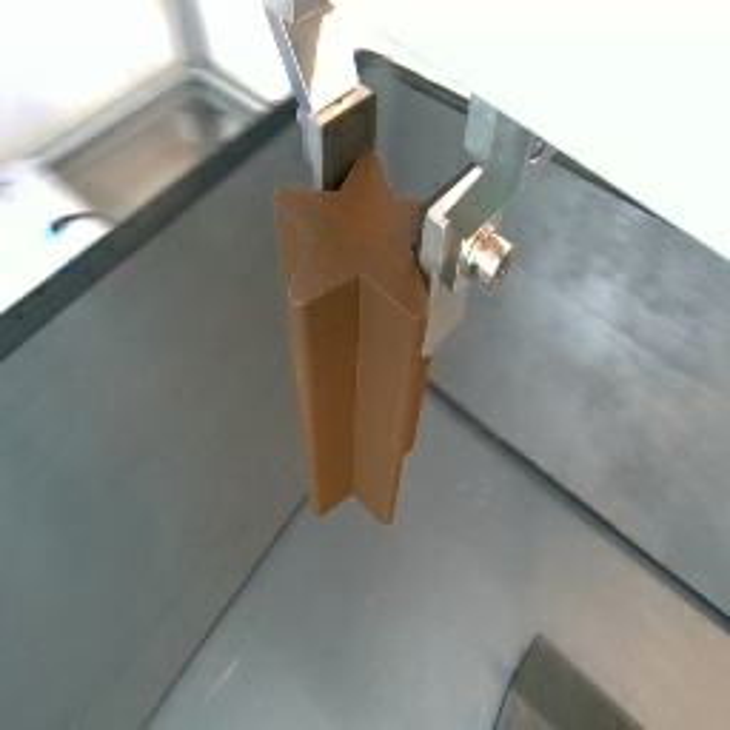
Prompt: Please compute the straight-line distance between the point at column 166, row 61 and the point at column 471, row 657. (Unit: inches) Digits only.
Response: 34.6

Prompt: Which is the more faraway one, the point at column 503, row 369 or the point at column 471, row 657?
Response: point at column 503, row 369

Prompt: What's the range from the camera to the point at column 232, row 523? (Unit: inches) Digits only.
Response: 14.4

